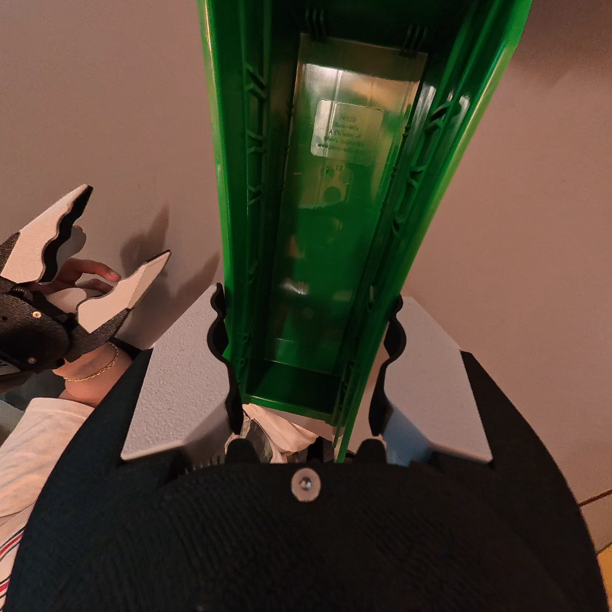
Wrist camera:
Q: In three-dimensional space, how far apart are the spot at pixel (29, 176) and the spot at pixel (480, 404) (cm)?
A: 53.1 cm
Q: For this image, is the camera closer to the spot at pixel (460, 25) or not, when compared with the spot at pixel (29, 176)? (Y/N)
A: Y
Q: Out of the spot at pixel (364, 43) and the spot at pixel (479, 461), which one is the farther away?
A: the spot at pixel (364, 43)
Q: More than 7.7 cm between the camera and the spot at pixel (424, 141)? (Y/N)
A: Y
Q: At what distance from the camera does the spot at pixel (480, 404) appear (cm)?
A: 7.0 cm
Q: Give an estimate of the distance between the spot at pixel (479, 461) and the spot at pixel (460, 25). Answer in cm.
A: 16.3 cm
